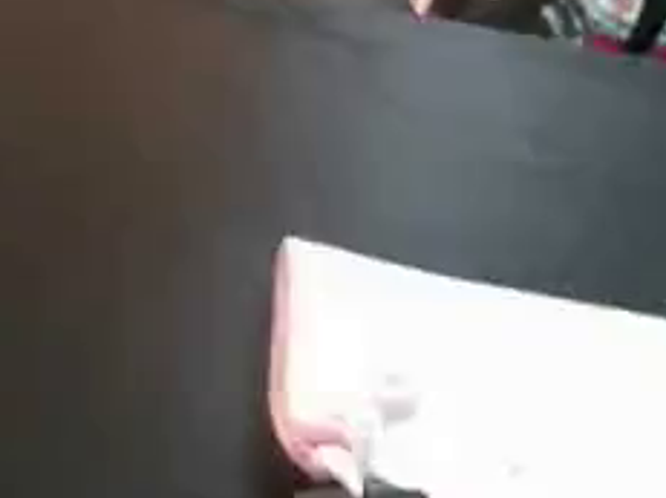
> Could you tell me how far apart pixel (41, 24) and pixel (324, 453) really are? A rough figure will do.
289 millimetres.
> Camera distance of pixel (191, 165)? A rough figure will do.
355 millimetres.
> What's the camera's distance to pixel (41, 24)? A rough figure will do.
442 millimetres.
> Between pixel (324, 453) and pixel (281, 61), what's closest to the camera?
Pixel (324, 453).
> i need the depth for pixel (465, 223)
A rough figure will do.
352 millimetres.
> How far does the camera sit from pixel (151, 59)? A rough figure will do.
427 millimetres.
